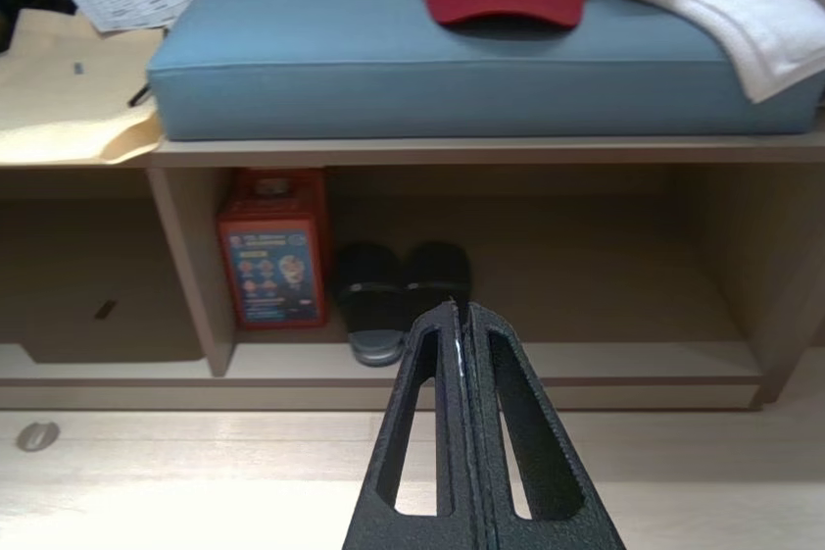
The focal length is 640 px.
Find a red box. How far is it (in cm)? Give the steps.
Position in the image: (269, 225)
Edge pixels: (266, 187), (276, 327)
Apparent span = √((276 − 266)² + (327 − 187)²) = 140 px
Actual span ≈ 20.8 cm
Distance from the camera = focal length × actual span / apparent span = 640 × 20.8 / 140 = 95.1 cm
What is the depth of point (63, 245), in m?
1.165
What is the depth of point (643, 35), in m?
0.658
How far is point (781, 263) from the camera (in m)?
0.869
